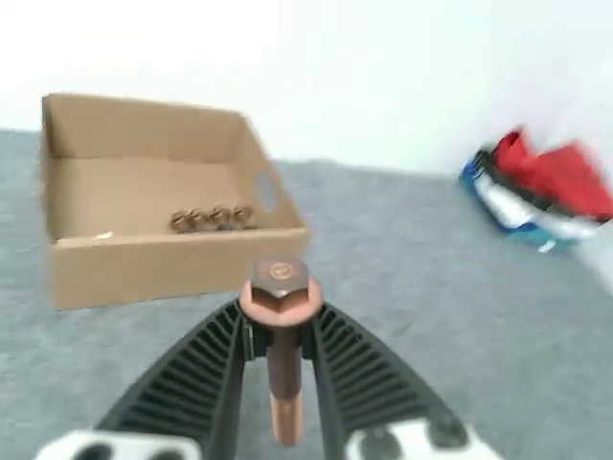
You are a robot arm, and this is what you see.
the box at (145,273) depth (from camera)	317 millimeters.
distance from the box at (145,273) to the bolt at (281,316)	231 millimeters.
straight-line distance the point at (405,147) to the point at (527,283)	248 millimeters.
the point at (238,180)-the point at (361,342) closer to camera	The point at (361,342).
nearer of the point at (527,283) and the bolt at (281,316)	The bolt at (281,316).
the point at (366,66) observed depth	524 millimeters.
the point at (114,63) range from camera	428 millimeters.
the point at (509,185) distance from lens	639 millimeters.
